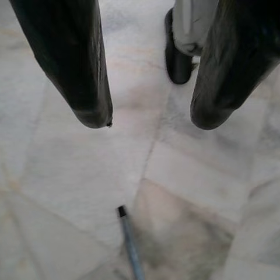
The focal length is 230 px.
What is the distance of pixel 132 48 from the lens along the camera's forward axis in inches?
24.08

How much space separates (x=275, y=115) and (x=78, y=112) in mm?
663

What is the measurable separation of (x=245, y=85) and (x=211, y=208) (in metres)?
0.620

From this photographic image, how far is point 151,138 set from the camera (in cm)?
62.4

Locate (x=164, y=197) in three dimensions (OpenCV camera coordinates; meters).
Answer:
(0.068, 0.156, 0.631)

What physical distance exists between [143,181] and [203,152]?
7.05 inches

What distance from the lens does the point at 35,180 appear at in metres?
0.636

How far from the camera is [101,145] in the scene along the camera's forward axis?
62.8cm

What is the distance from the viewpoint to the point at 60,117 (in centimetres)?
62.8

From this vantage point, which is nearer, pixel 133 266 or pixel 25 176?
pixel 133 266

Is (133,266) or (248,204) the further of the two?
(248,204)

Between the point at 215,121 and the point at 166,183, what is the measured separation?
0.553 m

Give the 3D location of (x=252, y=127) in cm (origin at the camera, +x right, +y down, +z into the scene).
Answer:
(30.4, -3.6, 62.0)

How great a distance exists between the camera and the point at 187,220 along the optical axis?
63.3 cm

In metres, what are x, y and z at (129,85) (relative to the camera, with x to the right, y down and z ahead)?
(-0.028, -0.146, 0.616)

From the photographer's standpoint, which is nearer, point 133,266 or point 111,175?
point 133,266

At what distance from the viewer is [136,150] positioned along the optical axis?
0.626m

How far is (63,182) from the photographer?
635 mm

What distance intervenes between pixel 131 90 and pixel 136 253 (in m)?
0.401

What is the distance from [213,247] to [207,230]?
0.177 ft

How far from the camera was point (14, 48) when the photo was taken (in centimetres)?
61.8
